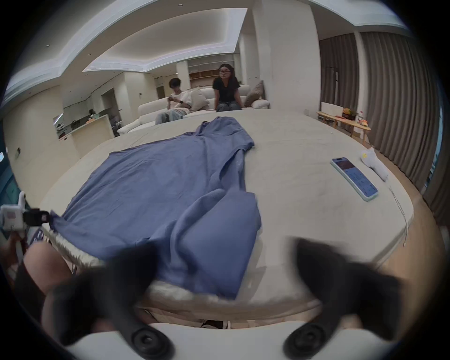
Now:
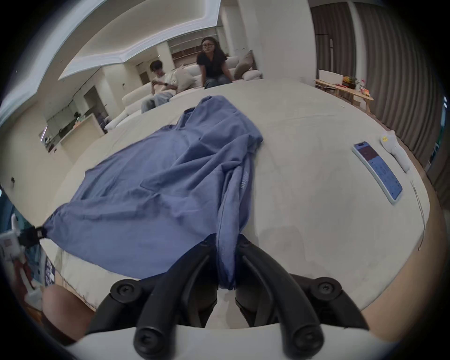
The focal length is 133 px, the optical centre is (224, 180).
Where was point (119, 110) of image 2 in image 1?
[133, 118]
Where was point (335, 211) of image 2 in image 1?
[309, 196]
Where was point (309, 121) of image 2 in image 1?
[299, 142]
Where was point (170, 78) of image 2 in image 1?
[185, 97]
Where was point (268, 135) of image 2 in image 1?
[264, 149]
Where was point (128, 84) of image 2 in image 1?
[145, 95]
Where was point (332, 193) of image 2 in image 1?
[307, 186]
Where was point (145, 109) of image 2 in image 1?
[159, 121]
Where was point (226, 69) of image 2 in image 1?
[238, 96]
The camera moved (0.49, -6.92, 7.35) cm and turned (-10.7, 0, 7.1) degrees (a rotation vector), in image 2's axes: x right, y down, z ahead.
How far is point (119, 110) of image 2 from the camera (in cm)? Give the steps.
Match in image 1: (133, 118)
Lens distortion: too large to triangulate
Depth ≈ 333.3 cm
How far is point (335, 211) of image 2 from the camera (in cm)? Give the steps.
Match in image 1: (309, 196)
Lens distortion: too large to triangulate
Depth ≈ 13.2 cm
